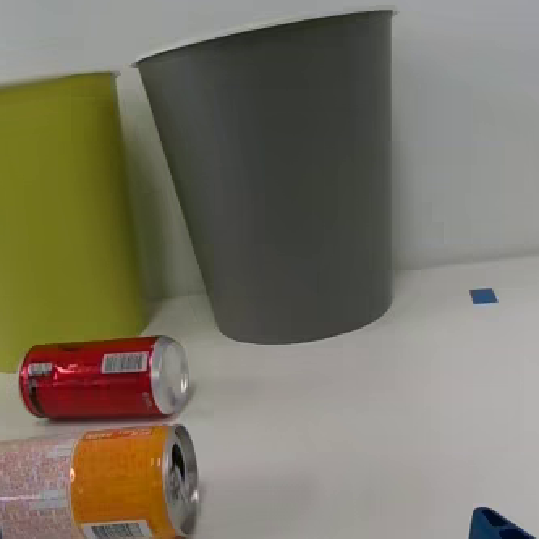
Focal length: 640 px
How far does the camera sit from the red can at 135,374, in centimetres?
About 39.9 cm from the camera.
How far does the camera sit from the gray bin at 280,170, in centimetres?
About 44.8 cm from the camera.
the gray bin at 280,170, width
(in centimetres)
That'd be about 16.5 cm.
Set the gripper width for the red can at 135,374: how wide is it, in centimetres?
Best guess: 5.0 cm.
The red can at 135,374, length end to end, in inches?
4.4 in.
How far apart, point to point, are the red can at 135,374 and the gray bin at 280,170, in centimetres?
Close to 17.7 cm.
